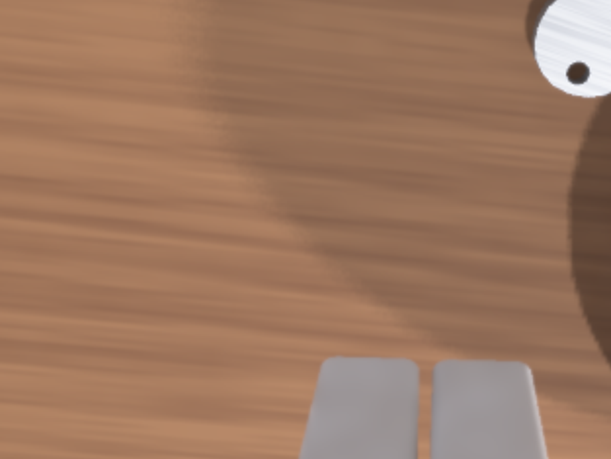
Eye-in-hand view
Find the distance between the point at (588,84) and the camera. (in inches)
10 in

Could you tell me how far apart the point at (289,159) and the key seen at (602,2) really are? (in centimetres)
6 cm

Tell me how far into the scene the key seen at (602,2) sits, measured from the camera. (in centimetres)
24 cm

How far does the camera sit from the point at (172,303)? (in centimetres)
26 cm

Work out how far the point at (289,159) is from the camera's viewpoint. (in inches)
10 in

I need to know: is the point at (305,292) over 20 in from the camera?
no

